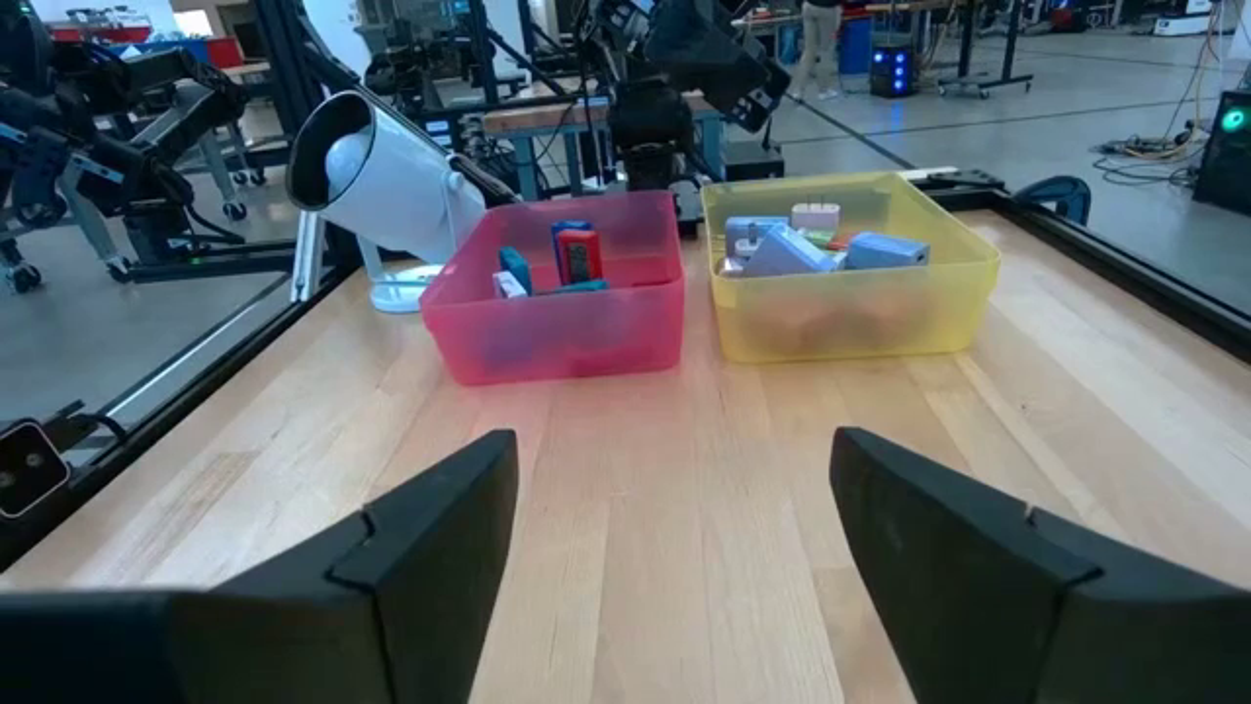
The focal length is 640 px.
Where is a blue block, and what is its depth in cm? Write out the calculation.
Location: (880, 251)
Edges: (847, 251), (927, 251)
Span in the image = 927 - 847 = 80 px
Physical span ≈ 5.8 cm
Distance from the camera = focal length × physical span / span in the image = 640 × 5.8 / 80 = 46.4 cm
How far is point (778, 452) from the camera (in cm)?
35.5
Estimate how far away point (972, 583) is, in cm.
7.0
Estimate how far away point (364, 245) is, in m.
0.632
